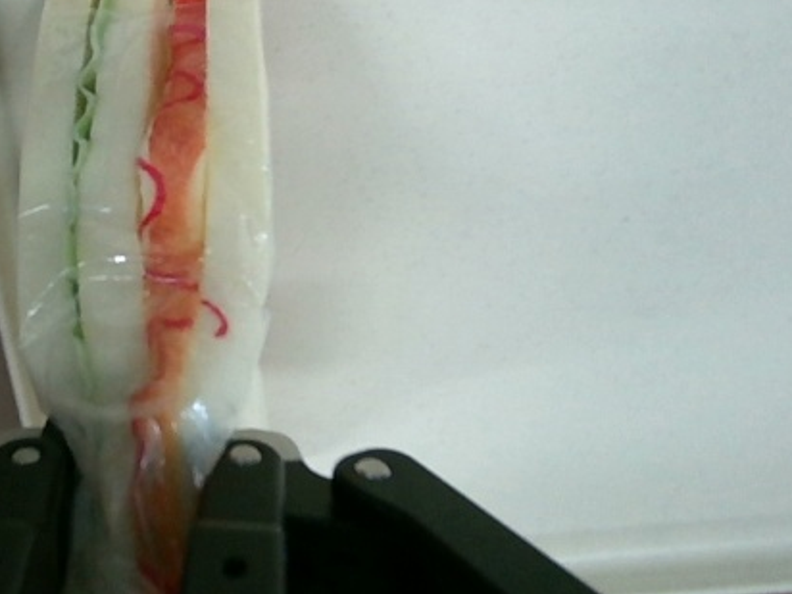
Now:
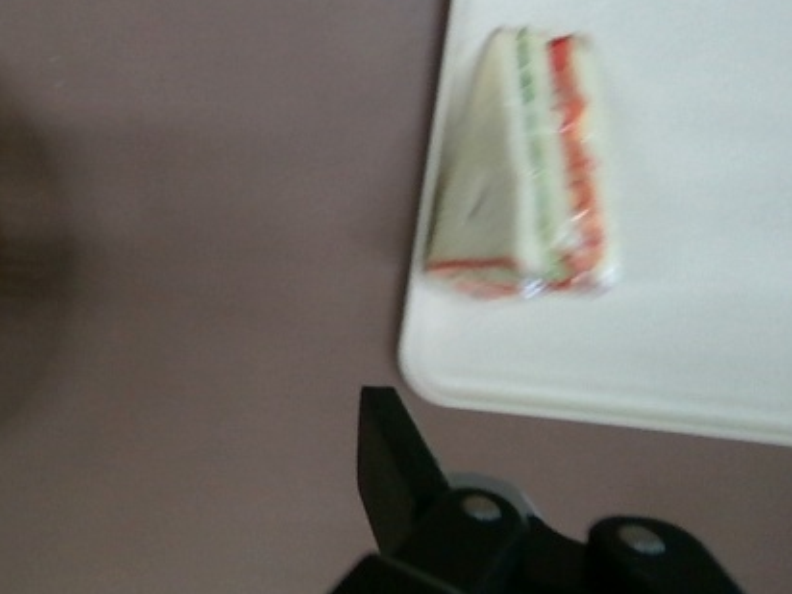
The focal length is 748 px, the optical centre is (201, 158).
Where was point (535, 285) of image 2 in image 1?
out of view
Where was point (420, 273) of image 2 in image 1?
hidden
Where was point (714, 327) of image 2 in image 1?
[616, 418]
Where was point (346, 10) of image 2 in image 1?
out of view
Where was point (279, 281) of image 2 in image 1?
out of view
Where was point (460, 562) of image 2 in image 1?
on the gripper
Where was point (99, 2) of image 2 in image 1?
out of view
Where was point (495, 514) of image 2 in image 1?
on the gripper
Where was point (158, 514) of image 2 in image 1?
out of view
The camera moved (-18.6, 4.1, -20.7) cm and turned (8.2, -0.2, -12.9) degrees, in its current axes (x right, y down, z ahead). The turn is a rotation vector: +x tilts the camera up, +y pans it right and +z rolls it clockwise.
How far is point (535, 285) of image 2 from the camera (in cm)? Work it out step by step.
Match in image 1: out of view, so can't triangulate
Estimated depth ≈ 32.3 cm
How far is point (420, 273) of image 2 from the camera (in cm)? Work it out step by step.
Match in image 1: hidden, so can't triangulate
Estimated depth ≈ 42.3 cm
